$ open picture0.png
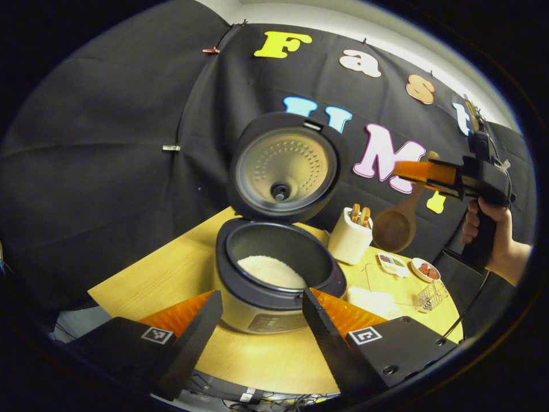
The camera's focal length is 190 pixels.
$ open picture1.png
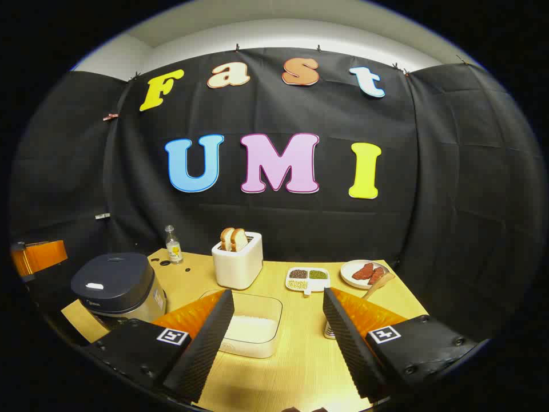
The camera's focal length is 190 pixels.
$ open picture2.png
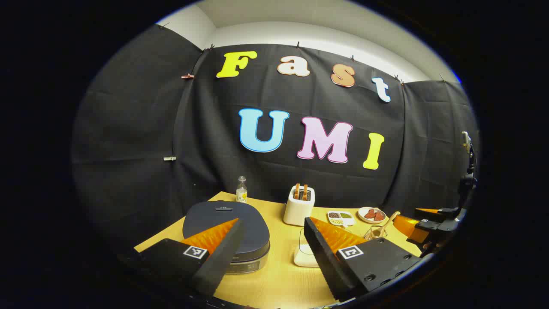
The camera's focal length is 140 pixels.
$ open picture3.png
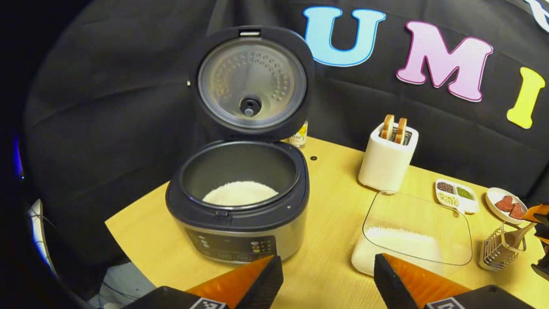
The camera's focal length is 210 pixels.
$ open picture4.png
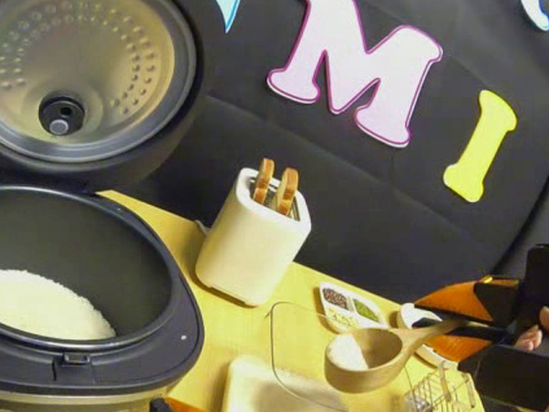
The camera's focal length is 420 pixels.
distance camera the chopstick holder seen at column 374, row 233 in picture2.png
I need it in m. 0.378 metres from the camera.
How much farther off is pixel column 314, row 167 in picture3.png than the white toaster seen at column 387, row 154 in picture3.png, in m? By about 0.178 metres.
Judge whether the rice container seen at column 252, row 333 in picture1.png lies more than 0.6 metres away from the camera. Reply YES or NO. NO
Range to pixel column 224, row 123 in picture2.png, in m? Estimated at 0.876 metres.
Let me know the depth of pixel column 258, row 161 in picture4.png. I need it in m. I'd estimate 0.878 metres.
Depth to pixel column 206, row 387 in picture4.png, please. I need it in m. 0.427 metres, roughly.
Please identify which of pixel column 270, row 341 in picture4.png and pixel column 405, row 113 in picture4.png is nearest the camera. Pixel column 270, row 341 in picture4.png is closer to the camera.
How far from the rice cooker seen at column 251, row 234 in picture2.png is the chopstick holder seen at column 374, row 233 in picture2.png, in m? 0.515 metres
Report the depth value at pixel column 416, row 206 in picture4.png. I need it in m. It's about 0.986 metres away.
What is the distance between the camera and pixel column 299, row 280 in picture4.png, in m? Roughly 0.819 metres from the viewpoint.
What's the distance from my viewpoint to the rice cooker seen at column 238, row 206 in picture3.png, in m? The depth is 0.261 metres.
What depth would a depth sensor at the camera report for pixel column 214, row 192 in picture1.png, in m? Maybe 0.831 metres.
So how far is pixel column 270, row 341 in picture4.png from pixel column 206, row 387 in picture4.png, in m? About 0.161 metres, straight-line.
